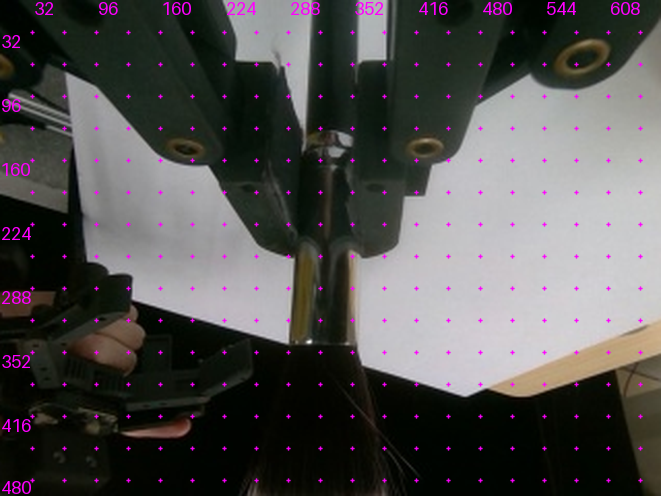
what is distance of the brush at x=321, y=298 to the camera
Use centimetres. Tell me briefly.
In camera coordinates, the brush at x=321, y=298 has a depth of 8.8 centimetres.
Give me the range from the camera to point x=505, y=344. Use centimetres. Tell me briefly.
Measured from the camera, point x=505, y=344 is 46.8 centimetres away.
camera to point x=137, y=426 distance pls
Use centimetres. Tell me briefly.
In camera coordinates, point x=137, y=426 has a depth of 29.6 centimetres.
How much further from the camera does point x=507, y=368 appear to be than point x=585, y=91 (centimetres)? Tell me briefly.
The additional distance from the camera to point x=507, y=368, beyond point x=585, y=91, is 30.0 centimetres.
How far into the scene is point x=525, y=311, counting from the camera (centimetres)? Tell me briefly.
The camera sees point x=525, y=311 at a depth of 40.6 centimetres.
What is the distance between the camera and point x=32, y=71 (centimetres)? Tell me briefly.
Looking through the camera, point x=32, y=71 is about 6.2 centimetres away.
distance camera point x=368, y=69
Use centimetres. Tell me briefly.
Seen from the camera, point x=368, y=69 lies at a depth of 7.8 centimetres.
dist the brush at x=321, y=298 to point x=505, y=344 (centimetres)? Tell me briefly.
The brush at x=321, y=298 and point x=505, y=344 are 43.5 centimetres apart.
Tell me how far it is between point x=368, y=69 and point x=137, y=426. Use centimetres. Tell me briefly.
The segment joining point x=368, y=69 and point x=137, y=426 has a length of 29.1 centimetres.
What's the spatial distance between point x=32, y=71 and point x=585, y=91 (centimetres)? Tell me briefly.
The estimated distance from point x=585, y=91 to point x=32, y=71 is 24.0 centimetres.
